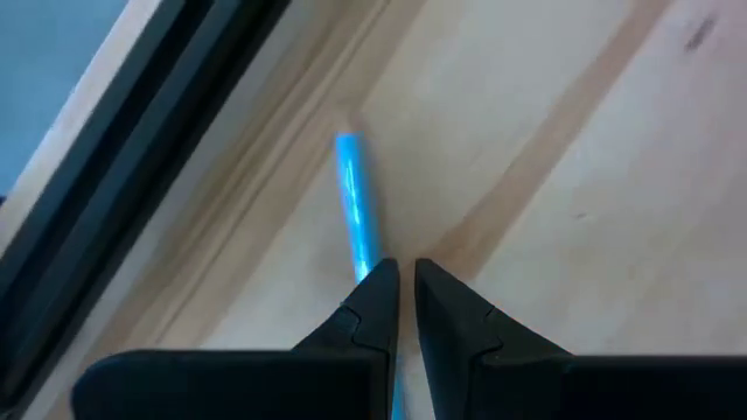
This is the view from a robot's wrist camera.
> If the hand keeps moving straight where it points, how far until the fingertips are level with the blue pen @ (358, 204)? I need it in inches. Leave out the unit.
0.3
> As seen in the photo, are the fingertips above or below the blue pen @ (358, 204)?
below
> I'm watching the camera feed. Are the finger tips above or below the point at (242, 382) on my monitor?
above
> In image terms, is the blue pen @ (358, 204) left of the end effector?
yep
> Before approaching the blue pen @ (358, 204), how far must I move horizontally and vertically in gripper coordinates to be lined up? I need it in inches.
left by 0.6, then up by 0.8
